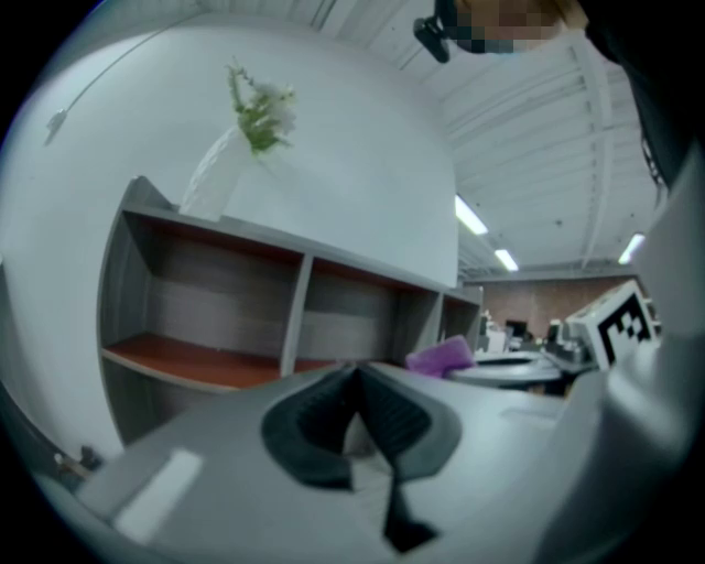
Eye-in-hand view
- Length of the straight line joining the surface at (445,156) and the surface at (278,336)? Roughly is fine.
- 111 cm
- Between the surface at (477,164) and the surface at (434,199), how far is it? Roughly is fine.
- 166 cm
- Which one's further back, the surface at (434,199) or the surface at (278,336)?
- the surface at (434,199)
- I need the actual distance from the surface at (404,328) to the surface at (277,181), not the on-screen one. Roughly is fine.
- 49 cm
